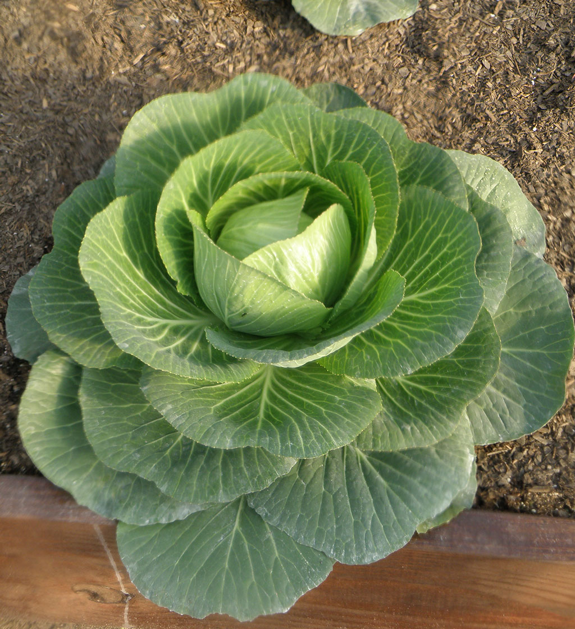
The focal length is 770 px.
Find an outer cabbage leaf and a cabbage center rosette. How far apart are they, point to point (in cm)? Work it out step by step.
Outer cabbage leaf: pixel (267, 409), depth ≈ 65.7 cm
Cabbage center rosette: pixel (280, 338), depth ≈ 67.7 cm
Offset in the image plane ≈ 6.0 cm
Depth offset = 67.7 − 65.7 = 2.0 cm
Straight-line distance = √(offset in the image plane² + depth offset²) = √(6.0² + 2.0²) = 6.3 cm
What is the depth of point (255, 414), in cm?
64.9
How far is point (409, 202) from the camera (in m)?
0.67
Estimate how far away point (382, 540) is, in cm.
64.8
